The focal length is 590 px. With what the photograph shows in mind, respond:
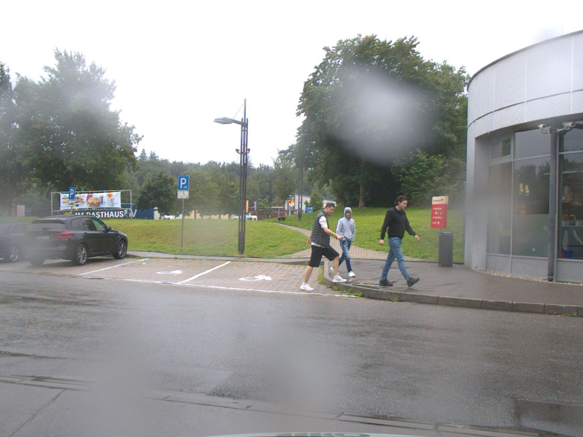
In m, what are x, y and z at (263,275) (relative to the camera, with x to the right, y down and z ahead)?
(-0.77, 1.51, 16.21)

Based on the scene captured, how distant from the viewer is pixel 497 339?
7.67 metres

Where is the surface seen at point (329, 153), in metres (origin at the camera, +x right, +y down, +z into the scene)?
(3.25, -5.23, 49.45)

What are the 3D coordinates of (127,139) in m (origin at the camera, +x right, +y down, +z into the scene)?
(-15.21, -6.99, 54.59)

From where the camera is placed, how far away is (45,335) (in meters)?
7.71

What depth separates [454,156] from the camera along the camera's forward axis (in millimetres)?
46368

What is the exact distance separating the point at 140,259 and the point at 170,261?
1730 millimetres

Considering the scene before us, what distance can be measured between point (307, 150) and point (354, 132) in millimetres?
4095

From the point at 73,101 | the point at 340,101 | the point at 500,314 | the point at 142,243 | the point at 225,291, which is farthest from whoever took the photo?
the point at 73,101

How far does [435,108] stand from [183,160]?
2297 cm

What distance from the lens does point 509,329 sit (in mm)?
8382

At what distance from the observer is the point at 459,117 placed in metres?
44.3

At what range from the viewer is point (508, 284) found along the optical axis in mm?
12556

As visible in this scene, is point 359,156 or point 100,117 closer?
point 359,156

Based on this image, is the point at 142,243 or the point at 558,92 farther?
the point at 142,243

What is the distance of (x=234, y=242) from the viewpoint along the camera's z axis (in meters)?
26.4

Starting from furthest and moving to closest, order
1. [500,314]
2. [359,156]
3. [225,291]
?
[359,156] > [225,291] > [500,314]

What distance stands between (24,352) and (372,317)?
4950 millimetres

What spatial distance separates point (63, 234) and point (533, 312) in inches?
593

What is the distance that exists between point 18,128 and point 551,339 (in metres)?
59.7

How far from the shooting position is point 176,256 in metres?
23.3

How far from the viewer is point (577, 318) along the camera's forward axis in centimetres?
945

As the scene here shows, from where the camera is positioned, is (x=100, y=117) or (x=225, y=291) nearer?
(x=225, y=291)
